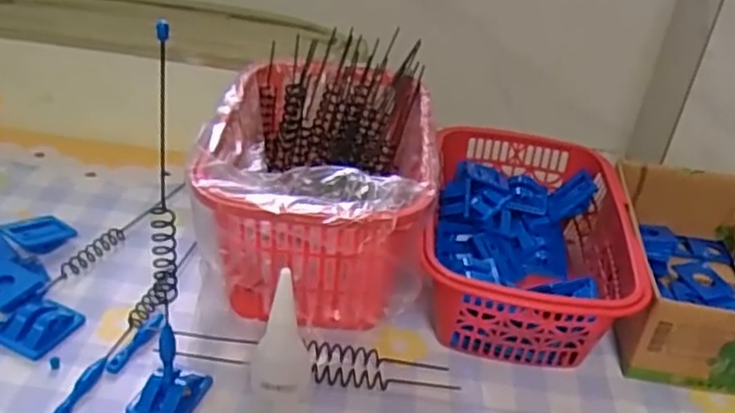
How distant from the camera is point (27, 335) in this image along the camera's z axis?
1.455ft

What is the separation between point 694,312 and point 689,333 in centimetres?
1.7

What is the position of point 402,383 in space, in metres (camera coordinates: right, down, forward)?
(0.022, 0.113, 0.450)

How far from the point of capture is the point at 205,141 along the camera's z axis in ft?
1.49

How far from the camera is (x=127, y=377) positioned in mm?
434

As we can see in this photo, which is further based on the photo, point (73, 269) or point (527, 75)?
point (527, 75)

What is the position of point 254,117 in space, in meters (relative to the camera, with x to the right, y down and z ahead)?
(-0.088, -0.070, 0.552)

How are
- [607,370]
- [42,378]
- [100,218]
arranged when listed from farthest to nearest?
1. [100,218]
2. [607,370]
3. [42,378]

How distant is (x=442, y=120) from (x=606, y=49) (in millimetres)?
170

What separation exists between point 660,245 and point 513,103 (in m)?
0.22

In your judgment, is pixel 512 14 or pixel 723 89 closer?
pixel 723 89

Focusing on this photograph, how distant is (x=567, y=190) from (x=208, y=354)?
1.028 feet

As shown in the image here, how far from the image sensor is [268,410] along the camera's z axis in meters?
0.43

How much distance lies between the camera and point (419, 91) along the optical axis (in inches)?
22.57

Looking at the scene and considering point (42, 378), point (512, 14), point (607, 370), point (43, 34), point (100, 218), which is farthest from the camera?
point (512, 14)

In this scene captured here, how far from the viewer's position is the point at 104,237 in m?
0.54

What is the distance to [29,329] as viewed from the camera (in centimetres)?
44.7

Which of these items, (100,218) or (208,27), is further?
(208,27)

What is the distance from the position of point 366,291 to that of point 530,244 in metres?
0.17

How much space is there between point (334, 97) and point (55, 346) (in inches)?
11.08

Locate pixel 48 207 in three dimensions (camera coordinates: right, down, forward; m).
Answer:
(-0.257, 0.001, 0.569)

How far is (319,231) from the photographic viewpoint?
0.43m

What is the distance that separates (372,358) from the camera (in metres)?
0.46
